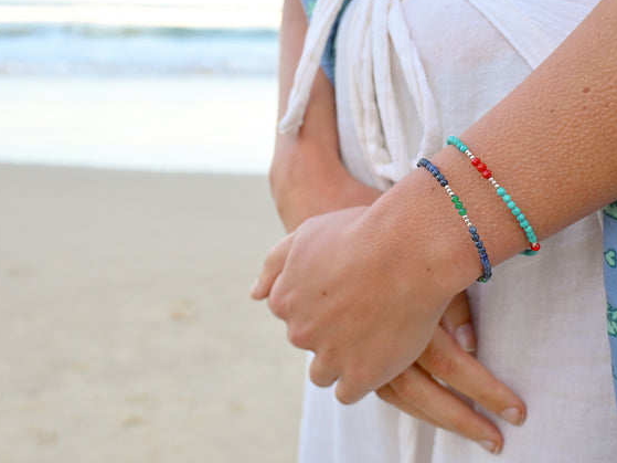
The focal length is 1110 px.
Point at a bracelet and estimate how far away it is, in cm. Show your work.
Position in the image: (465, 218)
Edge pixels: (424, 158), (491, 274)
Span in pixels = sqrt((491 - 424)**2 + (274 - 158)**2) = 134 px
Actual span ~ 6.0 cm
Depth = focal length * actual span / span in pixels = 1110 * 6.0 / 134 = 49.7 cm
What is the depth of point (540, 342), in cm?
55.7
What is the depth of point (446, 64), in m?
0.571
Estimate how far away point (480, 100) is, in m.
0.565
